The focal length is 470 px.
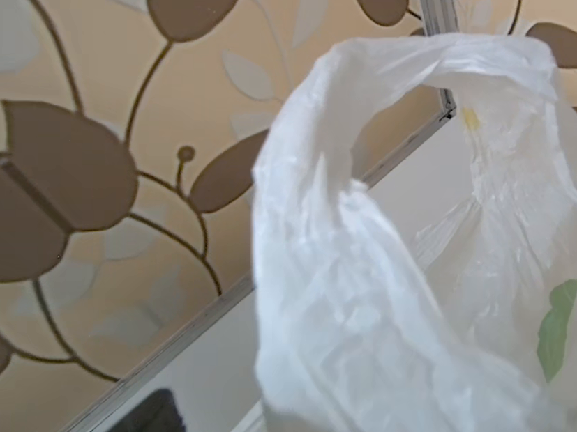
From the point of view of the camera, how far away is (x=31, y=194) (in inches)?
18.61

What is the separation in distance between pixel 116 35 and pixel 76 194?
141mm

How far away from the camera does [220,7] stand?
1.534ft

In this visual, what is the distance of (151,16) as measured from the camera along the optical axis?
446 millimetres

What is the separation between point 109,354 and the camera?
1.908ft

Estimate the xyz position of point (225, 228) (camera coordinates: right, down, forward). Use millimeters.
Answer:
(-65, 11, 584)

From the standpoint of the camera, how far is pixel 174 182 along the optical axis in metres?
0.529

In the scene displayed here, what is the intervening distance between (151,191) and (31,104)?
0.126m

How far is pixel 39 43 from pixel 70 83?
36 mm

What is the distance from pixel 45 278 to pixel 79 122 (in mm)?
144

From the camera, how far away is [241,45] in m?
0.495

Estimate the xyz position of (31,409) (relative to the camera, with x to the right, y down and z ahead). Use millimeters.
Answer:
(-236, 170, 567)

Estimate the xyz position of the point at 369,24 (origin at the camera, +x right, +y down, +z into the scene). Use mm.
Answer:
(100, -223, 555)

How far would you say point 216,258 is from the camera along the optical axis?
597 millimetres

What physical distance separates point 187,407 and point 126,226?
0.565ft

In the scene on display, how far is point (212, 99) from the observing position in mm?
508

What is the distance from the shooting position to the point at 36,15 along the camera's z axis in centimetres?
41.1

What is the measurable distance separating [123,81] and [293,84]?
17.3 centimetres
